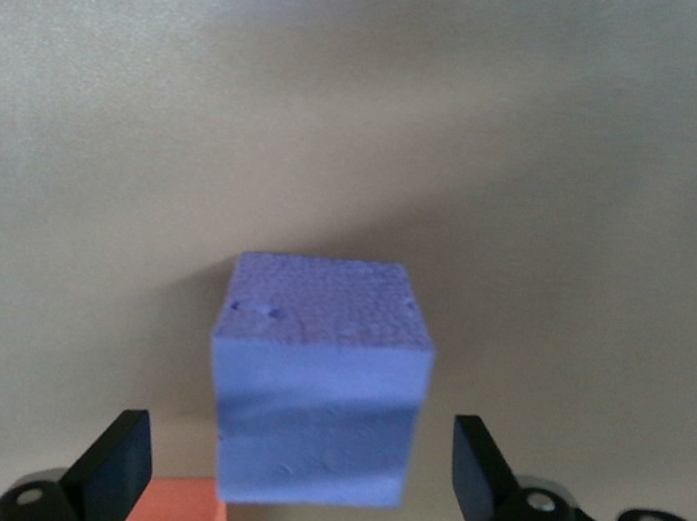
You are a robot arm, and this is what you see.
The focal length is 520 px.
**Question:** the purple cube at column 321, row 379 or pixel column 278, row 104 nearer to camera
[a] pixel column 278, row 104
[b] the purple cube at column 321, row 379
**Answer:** b

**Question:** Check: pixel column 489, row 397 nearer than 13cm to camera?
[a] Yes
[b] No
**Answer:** b

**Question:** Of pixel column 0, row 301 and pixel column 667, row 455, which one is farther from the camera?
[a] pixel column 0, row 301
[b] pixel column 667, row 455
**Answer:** b

